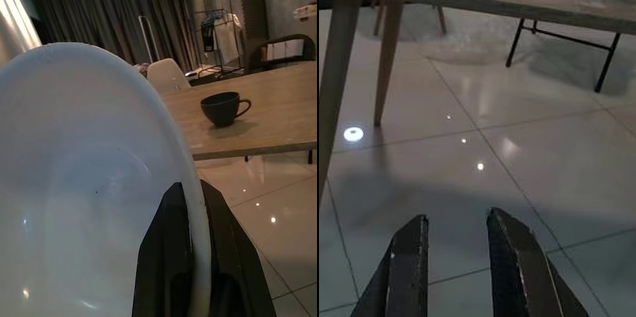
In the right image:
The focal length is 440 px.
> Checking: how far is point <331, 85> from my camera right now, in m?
0.746 m.
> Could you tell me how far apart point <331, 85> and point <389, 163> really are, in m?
0.526 m.
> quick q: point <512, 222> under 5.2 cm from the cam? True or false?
False.
